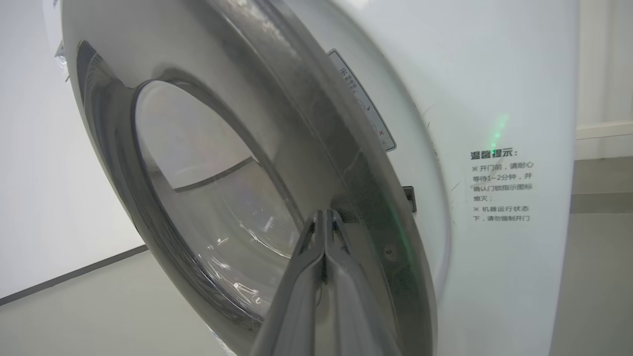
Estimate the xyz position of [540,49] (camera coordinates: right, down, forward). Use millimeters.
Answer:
(118, -77, 118)

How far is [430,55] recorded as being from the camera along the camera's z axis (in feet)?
0.478

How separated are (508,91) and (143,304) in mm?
1267

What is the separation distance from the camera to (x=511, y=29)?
0.120 metres

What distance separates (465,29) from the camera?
0.130m

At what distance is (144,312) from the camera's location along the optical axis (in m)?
0.956

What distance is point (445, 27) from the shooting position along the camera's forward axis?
0.135 metres

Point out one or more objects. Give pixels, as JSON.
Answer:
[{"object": "printed notice", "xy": [501, 185]}]

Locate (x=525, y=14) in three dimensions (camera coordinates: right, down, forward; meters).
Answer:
(0.108, -0.093, 0.114)

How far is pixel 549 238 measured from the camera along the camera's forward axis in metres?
0.146

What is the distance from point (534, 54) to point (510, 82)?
0.016 m

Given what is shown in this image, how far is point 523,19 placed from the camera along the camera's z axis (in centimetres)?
11.6

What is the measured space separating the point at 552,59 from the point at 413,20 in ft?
0.253

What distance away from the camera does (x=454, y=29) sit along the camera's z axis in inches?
5.23

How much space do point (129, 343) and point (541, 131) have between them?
123.9 centimetres
